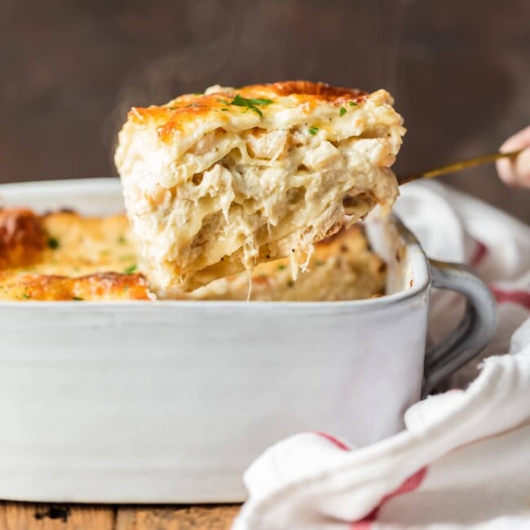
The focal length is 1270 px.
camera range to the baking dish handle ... 0.478 m
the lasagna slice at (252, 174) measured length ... 0.098 m
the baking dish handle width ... 0.029 m
